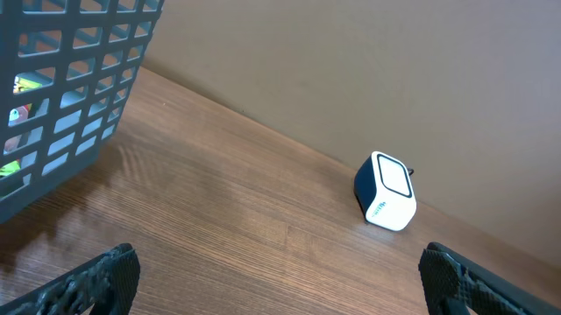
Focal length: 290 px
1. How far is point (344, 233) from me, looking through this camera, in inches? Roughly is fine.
~17 inches
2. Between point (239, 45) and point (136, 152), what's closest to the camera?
point (136, 152)
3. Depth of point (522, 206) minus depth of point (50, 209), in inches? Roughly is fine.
~17 inches
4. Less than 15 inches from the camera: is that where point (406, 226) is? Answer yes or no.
no
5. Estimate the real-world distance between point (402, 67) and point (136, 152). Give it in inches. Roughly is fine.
~20 inches
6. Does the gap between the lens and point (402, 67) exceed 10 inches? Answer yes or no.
yes
